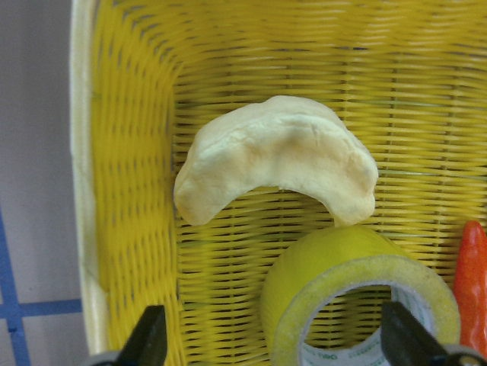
Relative to the gripper, the yellow basket @ (160, 66) is on the left.
The correct sideways move for the gripper to line up with the tape @ (333, 261) is to the right.
